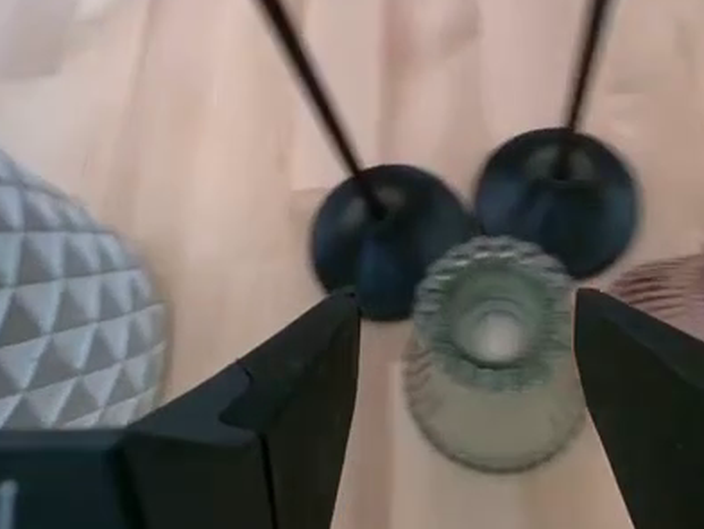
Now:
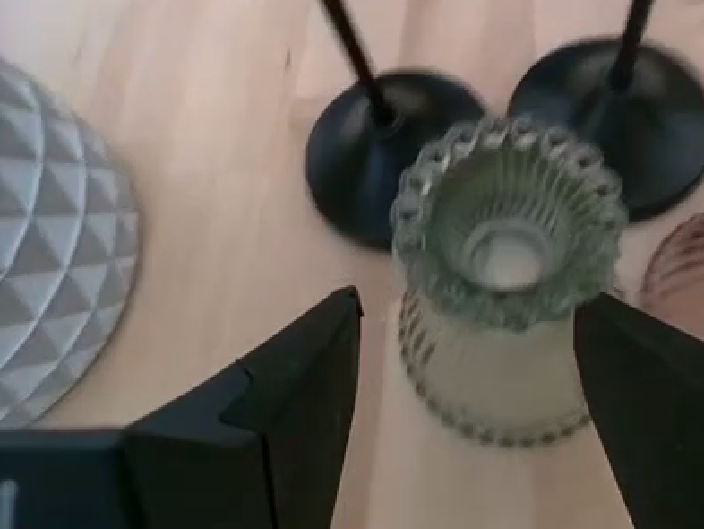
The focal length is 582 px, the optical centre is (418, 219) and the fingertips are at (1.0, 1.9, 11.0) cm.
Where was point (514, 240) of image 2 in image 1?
[500, 318]
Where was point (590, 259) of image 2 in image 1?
[555, 338]
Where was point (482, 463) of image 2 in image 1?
[481, 487]
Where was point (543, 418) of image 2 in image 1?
[528, 451]
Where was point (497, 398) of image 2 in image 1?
[490, 440]
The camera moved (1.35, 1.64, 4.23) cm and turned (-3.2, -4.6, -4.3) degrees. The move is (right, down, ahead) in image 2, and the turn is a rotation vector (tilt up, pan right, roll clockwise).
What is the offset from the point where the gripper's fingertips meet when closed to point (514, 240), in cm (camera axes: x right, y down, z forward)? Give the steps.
Match in image 1: (500, 318)
Lens distortion: small
With the camera's turn undone = (500, 318) rotated by (3.2, 4.6, 4.3) degrees = (541, 294)
Parallax in y = 294 − 240 = 54 px
Pixels from centre = 294 − 219 = 75 px
Depth = (focal length × move down − pixels from centre × move ahead) ÷ parallax = (582 × 1.64 − 75 × 4.23) ÷ 54 = (954.48 − 317.25) ÷ 54 = 637.23 ÷ 54 = 11.8 cm
Right of the camera = (x − centre x) × depth ÷ focal length = (514 − 418) × 11.8 ÷ 582 = 1.9 cm
Down from the camera = (y − centre y) × depth ÷ focal length = (240 − 219) × 11.8 ÷ 582 = 0.4 cm
Offset = (right, down, depth) − fingertips = (1.9, 0.4, 11.8) − (1.0, 1.9, 11.0) = (0.9, -1.5, 0.8) cm
If I closed now, would that point be between the fingertips? maybe
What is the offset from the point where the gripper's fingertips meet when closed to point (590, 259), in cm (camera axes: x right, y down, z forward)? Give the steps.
Match in image 1: (555, 338)
Lens distortion: small
With the camera's turn undone = (555, 338) rotated by (3.2, 4.6, 4.3) degrees = (595, 318)
Parallax in y = 318 − 259 = 59 px
Pixels from centre = 318 − 219 = 99 px
Depth = (focal length × move down − pixels from centre × move ahead) ÷ parallax = (582 × 1.64 − 99 × 4.23) ÷ 59 = (954.48 − 418.77) ÷ 59 = 535.71 ÷ 59 = 9.1 cm
Right of the camera = (x − centre x) × depth ÷ focal length = (590 − 418) × 9.1 ÷ 582 = 2.7 cm
Down from the camera = (y − centre y) × depth ÷ focal length = (259 − 219) × 9.1 ÷ 582 = 0.6 cm
Offset = (right, down, depth) − fingertips = (2.7, 0.6, 9.1) − (1.0, 1.9, 11.0) = (1.7, -1.3, -1.9) cm
If I closed now, would that point be between the fingertips? no
